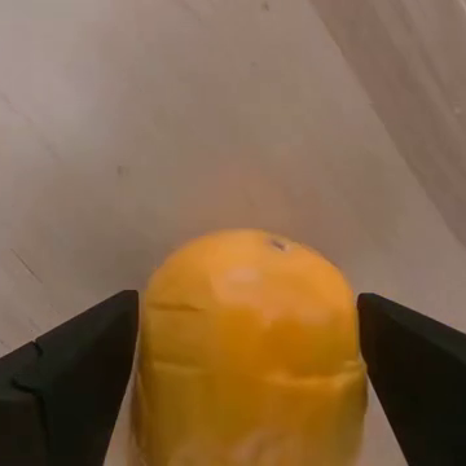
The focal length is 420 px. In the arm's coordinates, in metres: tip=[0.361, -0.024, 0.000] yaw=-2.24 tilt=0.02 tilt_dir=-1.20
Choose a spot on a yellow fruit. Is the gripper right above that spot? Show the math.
Yellow fruit: at (249, 396)
Spot straight below the gripper: (256, 307)
Offset right in the picture ≈ -0.003 m
Offset up in the picture ≈ -0.009 m
Picture right, in the arm's axes = (cos(yaw), sin(yaw)) = (cos(-2.24), sin(-2.24)) = (-0.620, -0.784)
Picture up, in the arm's axes = (-sin(yaw), cos(yaw)) = (0.784, -0.620)
Move = offset right × picture right + offset up × picture up = -0.003 × (-0.620, -0.784) + (-0.009) × (0.784, -0.620) = (-0.005, 0.008) m
Target = tip + move = (0.361, -0.024) + (-0.005, 0.008) = (0.356, -0.016) m
Length of the move = √((-0.005)² + 0.008²) = 0.009 m
Lined up (within 0.02 m)? 0.009 < 0.02, so yes
